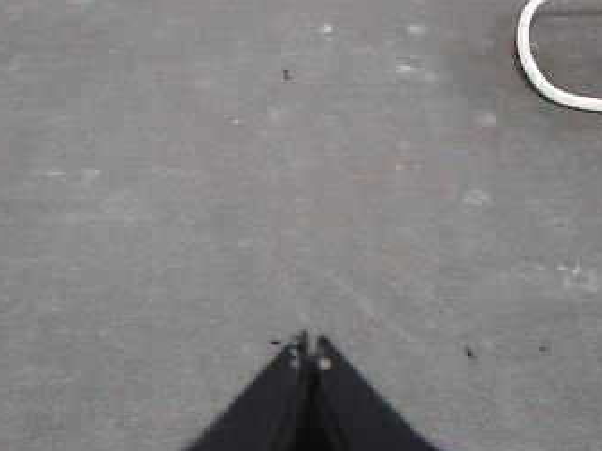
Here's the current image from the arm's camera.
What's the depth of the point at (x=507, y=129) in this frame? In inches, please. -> 17.7 in
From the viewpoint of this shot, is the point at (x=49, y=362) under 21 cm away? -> no
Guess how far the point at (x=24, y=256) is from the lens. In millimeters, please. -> 349 mm
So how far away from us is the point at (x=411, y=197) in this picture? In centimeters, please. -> 39.1 cm
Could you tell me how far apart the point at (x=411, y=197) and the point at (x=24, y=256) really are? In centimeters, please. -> 17.8 cm
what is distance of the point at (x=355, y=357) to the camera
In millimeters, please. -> 302 mm
